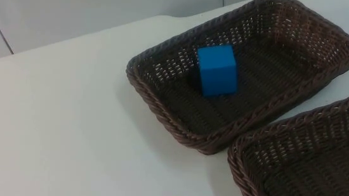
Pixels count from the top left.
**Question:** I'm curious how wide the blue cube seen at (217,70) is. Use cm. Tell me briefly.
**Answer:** Somewhere near 4.9 centimetres.

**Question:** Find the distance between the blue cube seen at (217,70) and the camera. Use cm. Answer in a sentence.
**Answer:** I'd say 52.2 centimetres.

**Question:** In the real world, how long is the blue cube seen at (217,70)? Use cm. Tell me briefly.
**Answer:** Estimated 7.0 centimetres.

